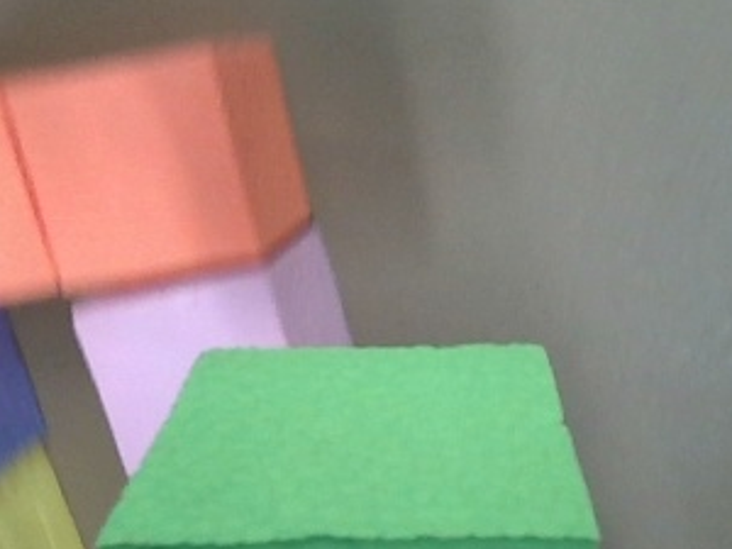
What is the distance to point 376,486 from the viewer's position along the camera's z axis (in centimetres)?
12.1

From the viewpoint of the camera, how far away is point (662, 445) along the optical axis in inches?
12.53

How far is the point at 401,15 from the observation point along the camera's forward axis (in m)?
0.301

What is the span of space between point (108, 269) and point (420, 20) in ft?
0.402

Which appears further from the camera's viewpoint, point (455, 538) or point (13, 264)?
point (13, 264)

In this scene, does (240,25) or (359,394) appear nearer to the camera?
(359,394)

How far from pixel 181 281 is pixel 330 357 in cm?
12.9

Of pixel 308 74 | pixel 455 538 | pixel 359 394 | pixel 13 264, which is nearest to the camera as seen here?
pixel 455 538

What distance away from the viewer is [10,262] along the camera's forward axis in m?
0.285

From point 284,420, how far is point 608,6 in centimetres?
20.0

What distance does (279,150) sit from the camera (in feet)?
0.993

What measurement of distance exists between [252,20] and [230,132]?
61 millimetres

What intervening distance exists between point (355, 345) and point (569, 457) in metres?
0.207

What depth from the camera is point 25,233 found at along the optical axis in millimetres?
282

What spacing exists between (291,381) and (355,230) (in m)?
0.171

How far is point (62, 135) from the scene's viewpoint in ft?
0.898

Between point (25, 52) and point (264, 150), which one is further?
point (25, 52)

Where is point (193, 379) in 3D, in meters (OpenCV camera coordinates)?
(-0.028, 0.017, 0.157)

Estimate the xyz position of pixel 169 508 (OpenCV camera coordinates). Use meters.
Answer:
(-0.024, 0.029, 0.119)

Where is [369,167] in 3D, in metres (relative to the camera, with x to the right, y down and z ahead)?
(0.002, -0.035, 0.315)

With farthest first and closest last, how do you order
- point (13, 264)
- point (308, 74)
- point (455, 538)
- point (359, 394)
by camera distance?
point (308, 74), point (13, 264), point (359, 394), point (455, 538)

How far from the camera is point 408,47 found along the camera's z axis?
30.3 cm

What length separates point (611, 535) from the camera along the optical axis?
1.082 ft
